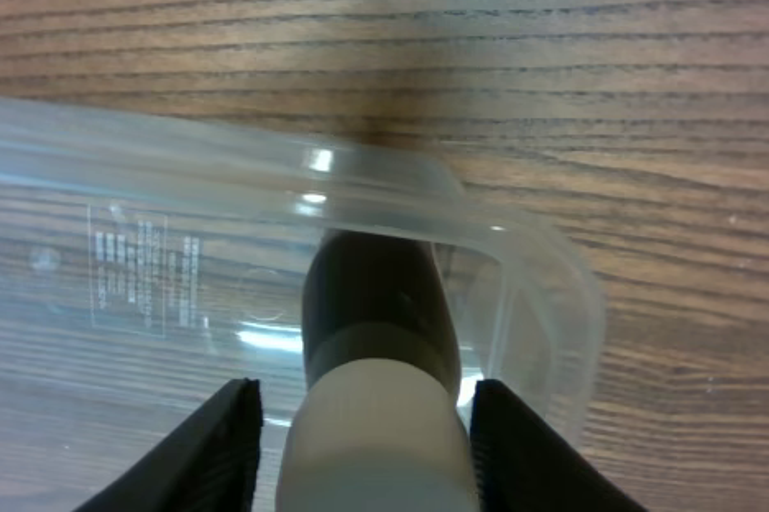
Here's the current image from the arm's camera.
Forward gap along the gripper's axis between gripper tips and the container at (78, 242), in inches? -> Still 4.0 inches.
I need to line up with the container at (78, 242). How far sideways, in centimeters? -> For the container at (78, 242): 10.4 centimeters to the left.
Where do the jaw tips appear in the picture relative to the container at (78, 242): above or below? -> In the picture, the jaw tips are below the container at (78, 242).
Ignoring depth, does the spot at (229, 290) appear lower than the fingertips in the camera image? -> No.
